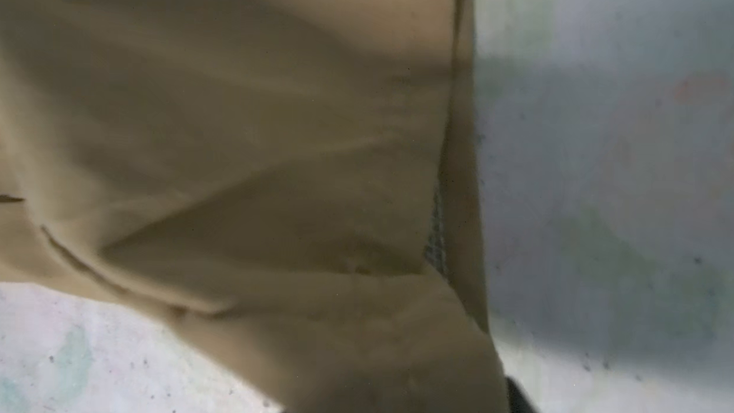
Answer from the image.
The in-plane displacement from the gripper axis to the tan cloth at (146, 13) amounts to 7 cm to the left and 7 cm up.
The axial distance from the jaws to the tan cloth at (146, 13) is 7 cm.
